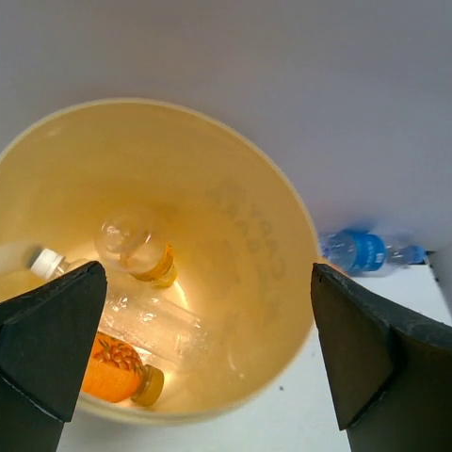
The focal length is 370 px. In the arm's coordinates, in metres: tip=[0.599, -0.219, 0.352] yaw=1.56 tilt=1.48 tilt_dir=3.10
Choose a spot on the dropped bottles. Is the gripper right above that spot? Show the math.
Dropped bottles: at (138, 247)
Going straight down, the gripper lands at: (104, 389)
Gap right in the picture ≈ 0.007 m
Gap up in the picture ≈ 0.142 m
Picture right, in the arm's axes = (cos(yaw), sin(yaw)) = (cos(1.56), sin(1.56)) = (0.011, 1.000)
Picture up, in the arm's axes = (-sin(yaw), cos(yaw)) = (-1.000, 0.011)
Move = gap right × picture right + gap up × picture up = 0.007 × (0.011, 1.000) + 0.142 × (-1.000, 0.011) = (-0.142, 0.009) m
Goal = tip + move = (0.599, -0.219) + (-0.142, 0.009) = (0.457, -0.210) m
Length of the move = √((-0.142)² + 0.009²) = 0.142 m
Lined up (within 0.02 m)? 0.142 ≥ 0.02, so no
